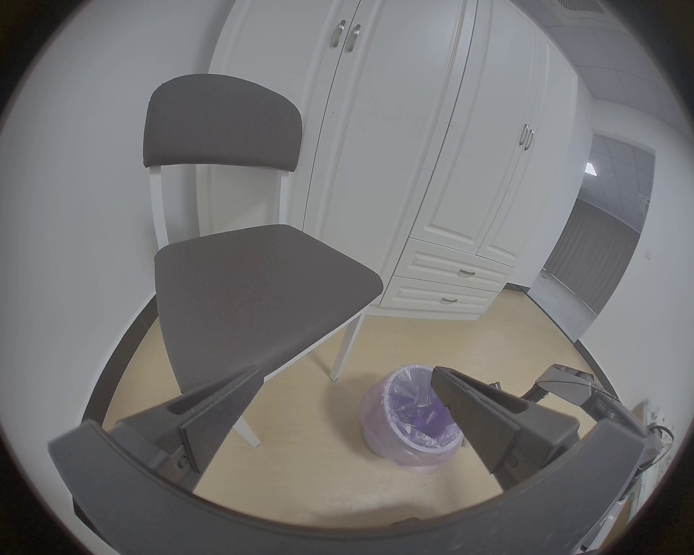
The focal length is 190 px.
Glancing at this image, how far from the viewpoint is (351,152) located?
0.515m

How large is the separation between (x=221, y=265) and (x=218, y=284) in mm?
56

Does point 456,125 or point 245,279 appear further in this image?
point 456,125

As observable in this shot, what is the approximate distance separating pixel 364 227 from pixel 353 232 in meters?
0.046

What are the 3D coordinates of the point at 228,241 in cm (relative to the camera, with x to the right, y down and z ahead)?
(-26.2, -8.1, 37.0)

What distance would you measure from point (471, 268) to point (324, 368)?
82.6 cm

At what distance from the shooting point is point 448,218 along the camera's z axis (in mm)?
676

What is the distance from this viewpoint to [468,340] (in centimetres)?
94.8

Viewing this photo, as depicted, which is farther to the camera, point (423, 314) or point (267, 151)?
point (423, 314)

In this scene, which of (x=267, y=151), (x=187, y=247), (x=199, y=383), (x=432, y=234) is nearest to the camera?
(x=199, y=383)

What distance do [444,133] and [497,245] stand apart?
0.614m

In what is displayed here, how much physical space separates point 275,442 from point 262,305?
452 mm

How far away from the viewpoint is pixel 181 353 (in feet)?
0.515

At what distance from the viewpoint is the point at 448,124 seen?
471 mm

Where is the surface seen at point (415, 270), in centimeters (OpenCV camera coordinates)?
(30.6, -3.6, 80.2)

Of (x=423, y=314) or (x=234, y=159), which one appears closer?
(x=234, y=159)

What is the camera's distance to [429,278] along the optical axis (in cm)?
83.8

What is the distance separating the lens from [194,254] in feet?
0.996

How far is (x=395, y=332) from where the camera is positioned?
35.00 inches

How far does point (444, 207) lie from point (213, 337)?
2.584 ft

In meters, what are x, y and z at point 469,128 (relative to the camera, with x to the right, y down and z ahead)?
(0.435, -0.534, 0.475)

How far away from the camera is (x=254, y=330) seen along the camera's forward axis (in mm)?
213

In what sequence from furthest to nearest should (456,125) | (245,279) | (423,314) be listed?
(423,314), (456,125), (245,279)
